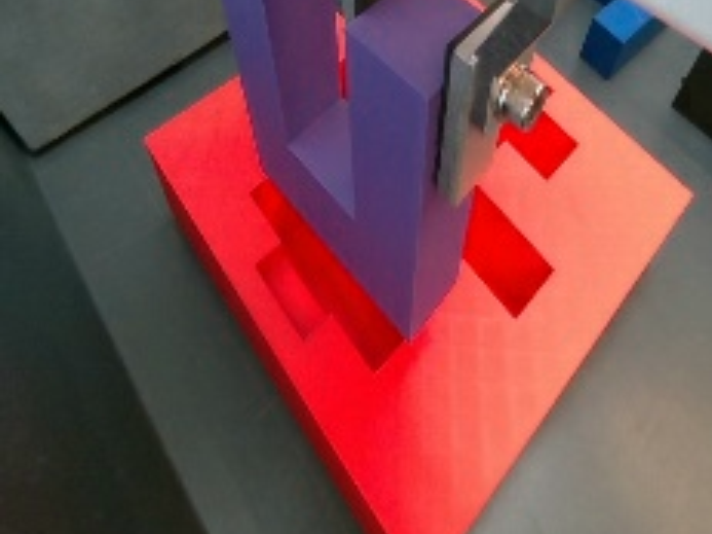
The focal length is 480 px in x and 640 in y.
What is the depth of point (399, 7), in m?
0.136
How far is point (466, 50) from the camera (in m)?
0.113
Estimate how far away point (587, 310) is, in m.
0.246
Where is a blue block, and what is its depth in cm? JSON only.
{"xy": [621, 32], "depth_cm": 38.5}
